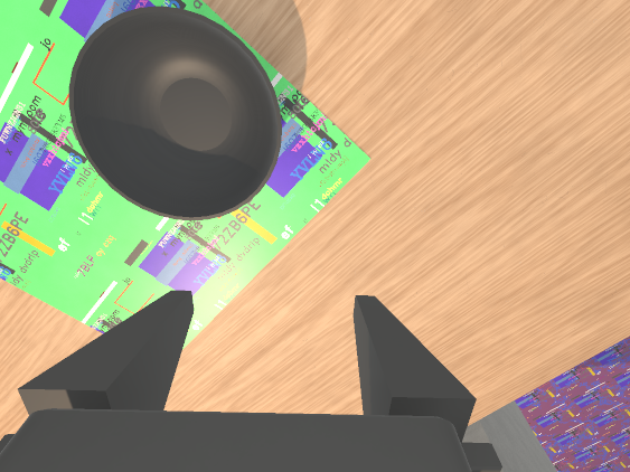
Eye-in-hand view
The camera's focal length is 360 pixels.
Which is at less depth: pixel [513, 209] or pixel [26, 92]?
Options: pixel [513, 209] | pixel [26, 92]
pixel [26, 92]
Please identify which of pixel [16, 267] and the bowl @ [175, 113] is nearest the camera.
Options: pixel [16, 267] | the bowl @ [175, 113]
the bowl @ [175, 113]
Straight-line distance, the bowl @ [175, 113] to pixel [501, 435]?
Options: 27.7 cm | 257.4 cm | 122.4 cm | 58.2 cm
122.4 cm
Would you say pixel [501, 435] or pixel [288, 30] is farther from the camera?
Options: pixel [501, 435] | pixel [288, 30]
pixel [501, 435]
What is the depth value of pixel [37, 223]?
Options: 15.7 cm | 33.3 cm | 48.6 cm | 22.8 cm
33.3 cm
